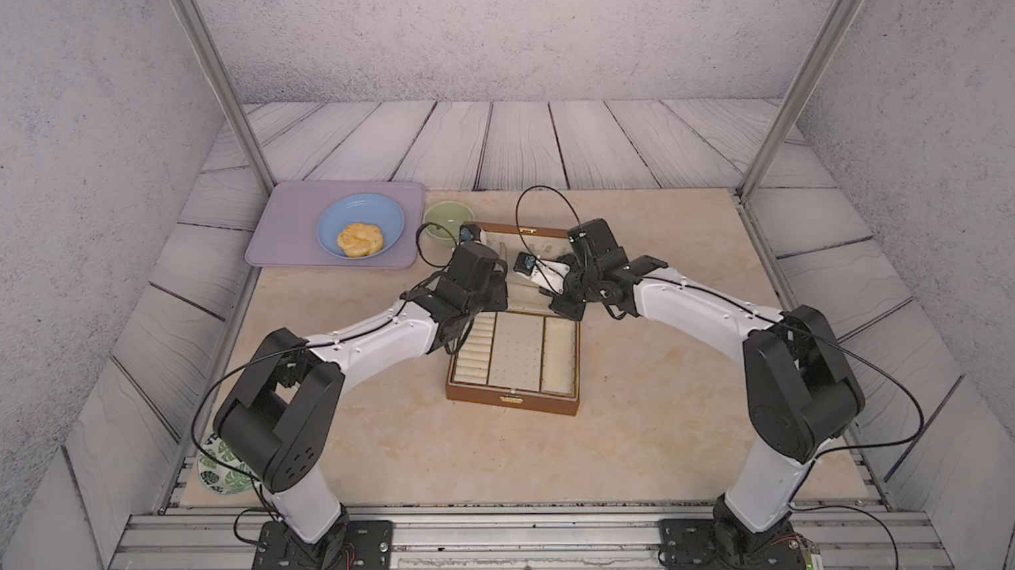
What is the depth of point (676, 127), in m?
1.130
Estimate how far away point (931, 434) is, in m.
0.771
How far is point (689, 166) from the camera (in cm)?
121.6
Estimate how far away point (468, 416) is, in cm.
87.7
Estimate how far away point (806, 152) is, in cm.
103.7
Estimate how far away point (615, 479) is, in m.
0.816
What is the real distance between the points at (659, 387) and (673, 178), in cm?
54.9
